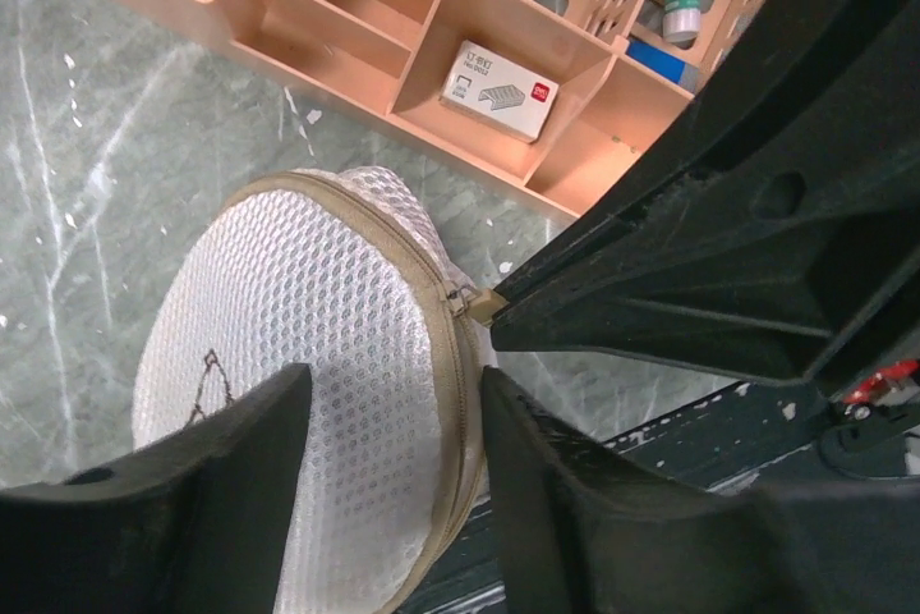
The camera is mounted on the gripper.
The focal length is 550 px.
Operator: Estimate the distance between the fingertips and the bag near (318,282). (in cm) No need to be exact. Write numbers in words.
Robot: Four centimetres.
